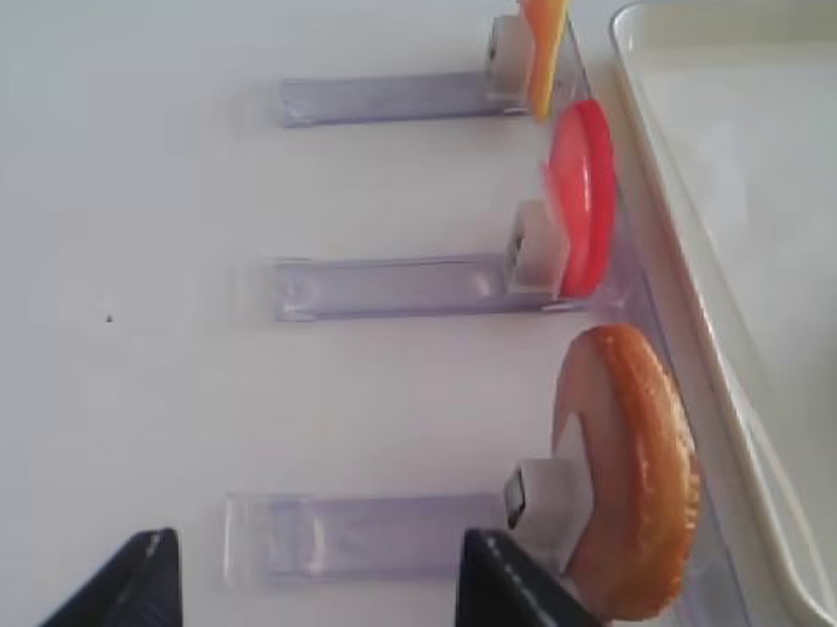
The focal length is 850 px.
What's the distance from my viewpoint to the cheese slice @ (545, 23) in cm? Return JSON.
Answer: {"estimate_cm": 41.0}
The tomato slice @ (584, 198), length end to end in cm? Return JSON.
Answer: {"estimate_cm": 8.1}
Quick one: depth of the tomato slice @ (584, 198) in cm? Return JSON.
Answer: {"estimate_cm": 33.8}
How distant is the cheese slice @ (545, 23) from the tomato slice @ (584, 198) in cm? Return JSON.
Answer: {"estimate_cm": 12.2}
